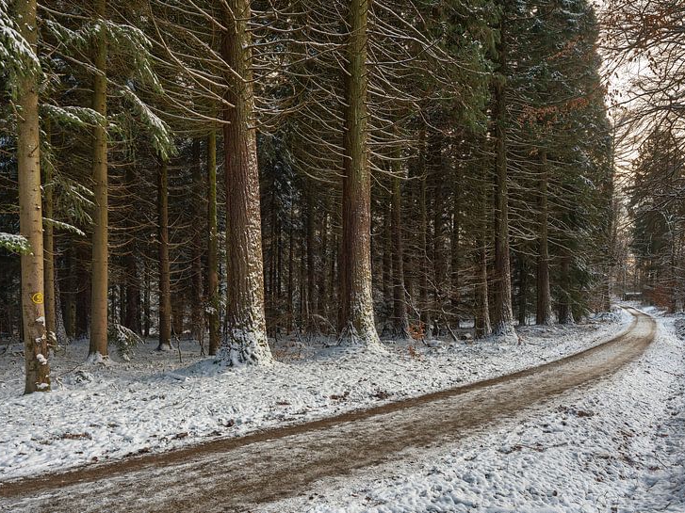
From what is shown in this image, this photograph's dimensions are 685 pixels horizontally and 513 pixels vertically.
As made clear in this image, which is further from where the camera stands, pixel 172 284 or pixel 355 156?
pixel 172 284

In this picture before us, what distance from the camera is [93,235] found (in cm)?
1185

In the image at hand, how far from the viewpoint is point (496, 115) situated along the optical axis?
56.3ft

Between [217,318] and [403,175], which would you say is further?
[403,175]

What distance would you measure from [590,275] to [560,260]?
6.77 feet

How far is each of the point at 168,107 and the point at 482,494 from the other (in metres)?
12.3

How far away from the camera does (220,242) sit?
75.2ft

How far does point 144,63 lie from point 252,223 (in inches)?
149

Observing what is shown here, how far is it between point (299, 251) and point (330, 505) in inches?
919

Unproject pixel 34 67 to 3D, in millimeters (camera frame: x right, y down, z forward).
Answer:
(-4907, -3023, 6833)

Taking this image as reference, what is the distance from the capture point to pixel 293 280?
30126 mm

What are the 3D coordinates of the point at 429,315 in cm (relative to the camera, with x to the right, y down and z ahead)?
(383, 261, 1812)

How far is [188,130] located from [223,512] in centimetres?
1146

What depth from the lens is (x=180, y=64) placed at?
26.0ft

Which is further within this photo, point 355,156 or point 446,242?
point 446,242

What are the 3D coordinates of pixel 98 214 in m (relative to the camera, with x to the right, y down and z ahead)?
(-6.76, -1.18, 11.82)

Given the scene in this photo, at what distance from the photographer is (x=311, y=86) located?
13381mm

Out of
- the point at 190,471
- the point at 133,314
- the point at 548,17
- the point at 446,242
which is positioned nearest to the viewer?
the point at 190,471

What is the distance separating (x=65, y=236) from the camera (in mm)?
17715

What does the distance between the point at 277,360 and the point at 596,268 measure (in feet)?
108

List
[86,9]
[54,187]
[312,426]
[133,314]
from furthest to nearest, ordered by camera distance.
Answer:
1. [133,314]
2. [54,187]
3. [86,9]
4. [312,426]

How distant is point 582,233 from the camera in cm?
2474

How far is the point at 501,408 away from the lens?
6.92 m
